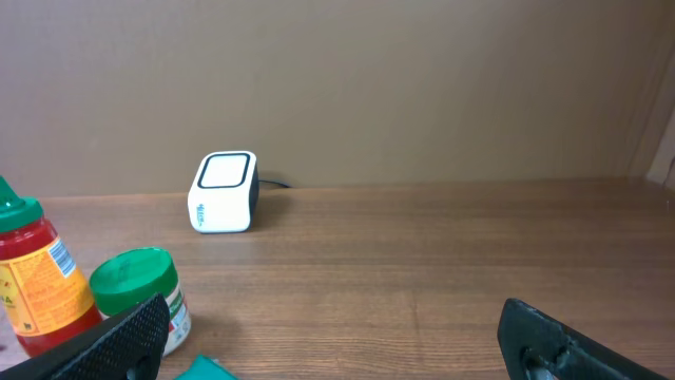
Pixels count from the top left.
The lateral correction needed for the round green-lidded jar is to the left.
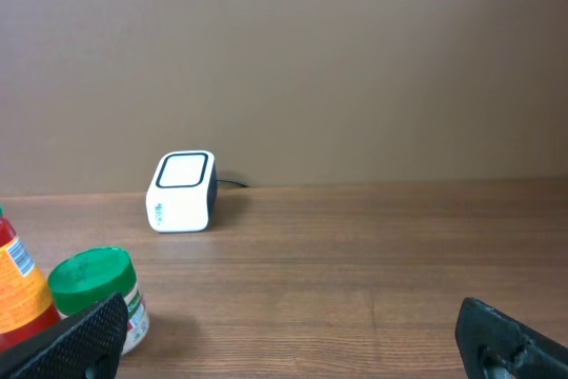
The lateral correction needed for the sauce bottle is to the left.
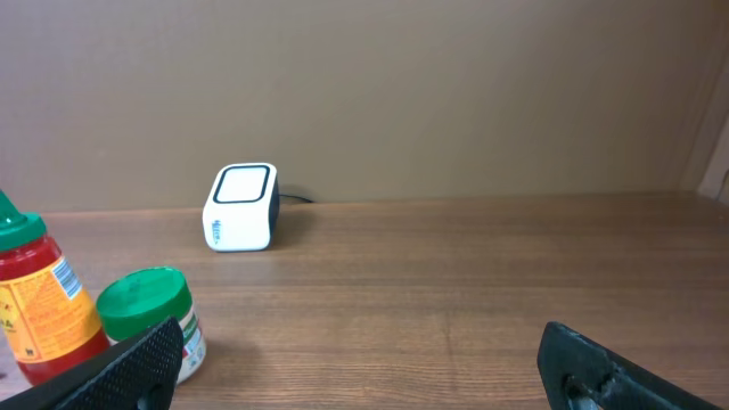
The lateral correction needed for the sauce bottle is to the left.
